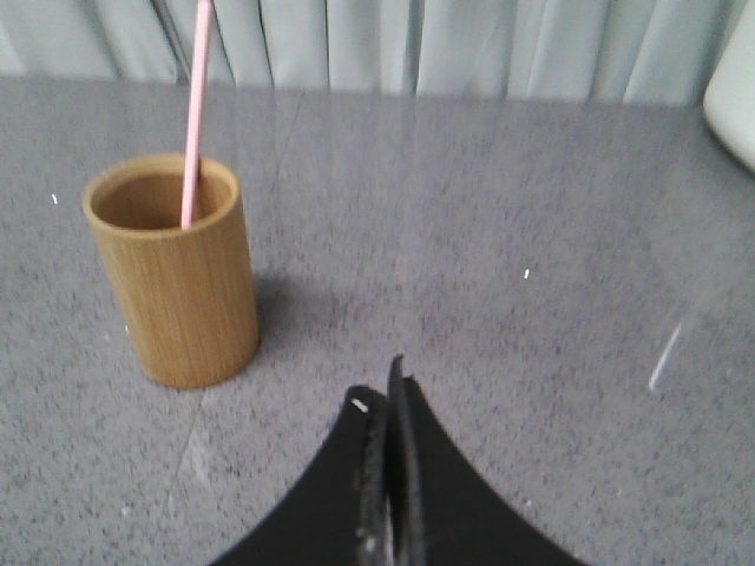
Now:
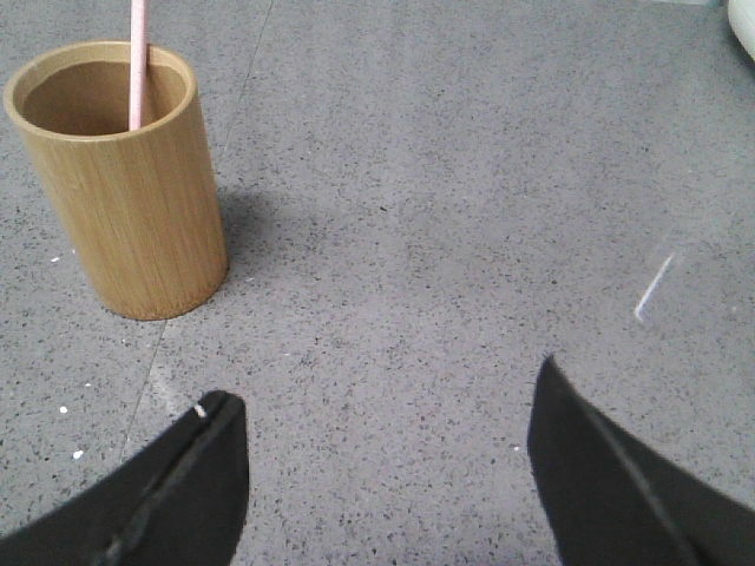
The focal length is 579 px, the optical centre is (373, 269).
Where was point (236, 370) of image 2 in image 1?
[267, 433]
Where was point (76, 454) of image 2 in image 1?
[123, 510]
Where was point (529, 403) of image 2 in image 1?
[538, 461]
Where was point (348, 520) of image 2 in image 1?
out of view
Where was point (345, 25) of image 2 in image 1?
[360, 132]
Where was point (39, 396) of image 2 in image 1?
[91, 459]
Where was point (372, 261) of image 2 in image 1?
[389, 333]
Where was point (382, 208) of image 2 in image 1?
[397, 286]
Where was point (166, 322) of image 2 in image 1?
[204, 391]
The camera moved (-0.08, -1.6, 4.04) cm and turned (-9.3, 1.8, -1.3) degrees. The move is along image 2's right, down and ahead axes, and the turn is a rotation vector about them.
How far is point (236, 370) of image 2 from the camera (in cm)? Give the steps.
In image 1: (267, 433)
Lens distortion: small
Without the rotation = (267, 433) rotated by (9.3, -1.8, 1.3) degrees = (249, 333)
Parallax in y = 333 − 370 = -37 px
Pixels from centre = 333 − 269 = 64 px
Depth = (focal length × move down − pixels from centre × move ahead) ÷ parallax = (579 × (-1.6) − 64 × 4.04) ÷ (-37) = (-926.4 − 258.56) ÷ (-37) = -1184.96 ÷ (-37) = 32.0 cm
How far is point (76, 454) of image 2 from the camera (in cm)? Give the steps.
In image 1: (123, 510)
Lens distortion: small
Without the rotation = (123, 510) rotated by (9.3, -1.8, 1.3) degrees = (110, 403)
Parallax in y = 403 − 454 = -51 px
Pixels from centre = 403 − 269 = 134 px
Depth = (focal length × move down − pixels from centre × move ahead) ÷ parallax = (579 × (-1.6) − 134 × 4.04) ÷ (-51) = (-926.4 − 541.36) ÷ (-51) = -1467.76 ÷ (-51) = 28.8 cm
